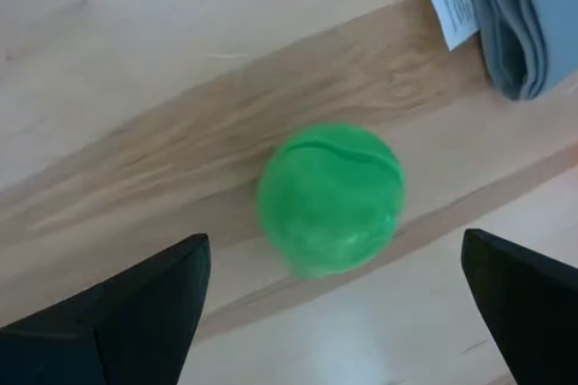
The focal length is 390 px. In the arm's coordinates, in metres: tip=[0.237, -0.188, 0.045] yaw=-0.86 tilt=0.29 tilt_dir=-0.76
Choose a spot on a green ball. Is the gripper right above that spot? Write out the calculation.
Green ball: at (331, 188)
Spot straight below the gripper: (324, 235)
Offset right in the picture ≈ 0.003 m
Offset up in the picture ≈ 0.014 m
Picture right, in the arm's axes = (cos(yaw), sin(yaw)) = (cos(-0.86), sin(-0.86)) = (0.652, -0.758)
Picture up, in the arm's axes = (-sin(yaw), cos(yaw)) = (0.758, 0.652)
Move = offset right × picture right + offset up × picture up = 0.003 × (0.652, -0.758) + 0.014 × (0.758, 0.652) = (0.013, 0.007) m
Target = tip + move = (0.237, -0.188) + (0.013, 0.007) = (0.250, -0.181) m
Length of the move = √(0.013² + 0.007²) = 0.015 m
Lined up (within 0.02 m)? 0.015 < 0.02, so yes
